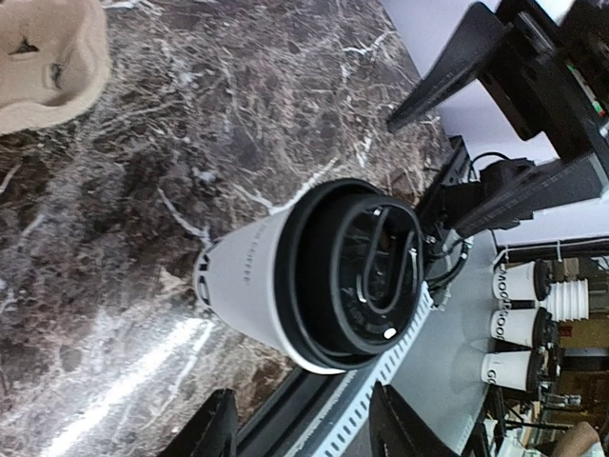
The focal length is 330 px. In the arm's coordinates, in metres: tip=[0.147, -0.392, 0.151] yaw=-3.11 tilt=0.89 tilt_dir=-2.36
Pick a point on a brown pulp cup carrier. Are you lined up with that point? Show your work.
Brown pulp cup carrier: at (53, 42)
Spot straight below the gripper: (162, 337)
Error right in the picture ≈ -0.100 m
Error up in the picture ≈ 0.189 m
Picture right, in the arm's axes = (cos(yaw), sin(yaw)) = (cos(-3.11), sin(-3.11)) = (-1.000, -0.032)
Picture up, in the arm's axes = (-sin(yaw), cos(yaw)) = (0.032, -1.000)
Move = error right × picture right + error up × picture up = -0.100 × (-1.000, -0.032) + 0.189 × (0.032, -1.000) = (0.106, -0.186) m
Target = tip + move = (0.147, -0.392) + (0.106, -0.186) = (0.253, -0.578) m
Length of the move = √(0.106² + (-0.186)²) = 0.214 m
Lined up (within 0.02 m)? 0.214 ≥ 0.02, so no
